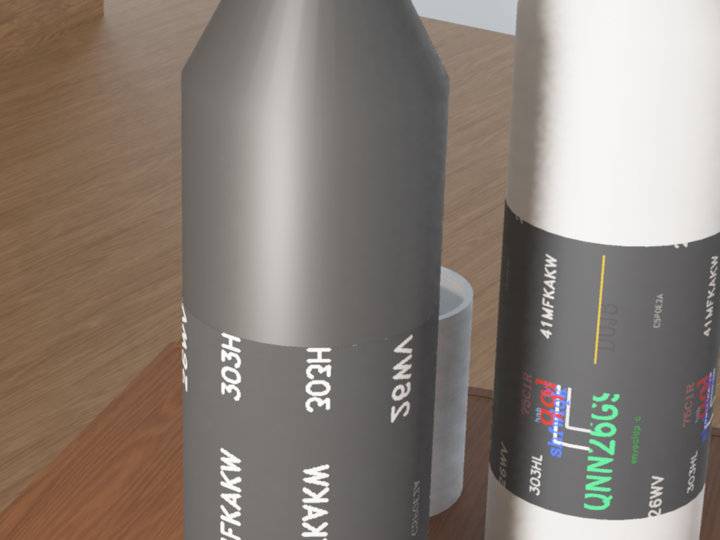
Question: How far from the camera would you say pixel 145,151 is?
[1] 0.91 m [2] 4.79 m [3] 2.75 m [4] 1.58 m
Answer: [2]

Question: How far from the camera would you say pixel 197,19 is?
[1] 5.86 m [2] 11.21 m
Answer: [1]

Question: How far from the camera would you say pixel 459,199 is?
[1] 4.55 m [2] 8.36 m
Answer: [1]

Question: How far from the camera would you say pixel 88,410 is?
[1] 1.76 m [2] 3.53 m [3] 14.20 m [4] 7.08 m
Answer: [2]

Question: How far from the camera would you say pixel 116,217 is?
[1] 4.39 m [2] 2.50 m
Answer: [1]

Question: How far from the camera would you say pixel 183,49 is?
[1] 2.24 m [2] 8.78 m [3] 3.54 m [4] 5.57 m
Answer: [4]

